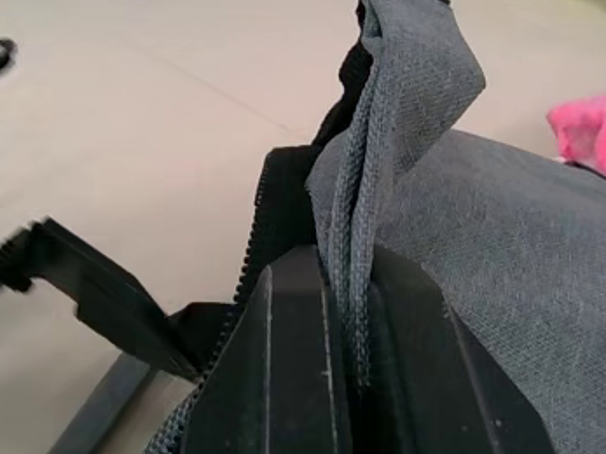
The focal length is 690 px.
the spot at [348, 144] range from camera - 9.5 cm.
the spot at [276, 166] range from camera - 11.3 cm.
the spot at [339, 271] range from camera - 8.2 cm.
the spot at [364, 206] range from camera - 8.8 cm.
the spot at [446, 243] range from camera - 12.2 cm.
the spot at [557, 266] range from camera - 12.7 cm.
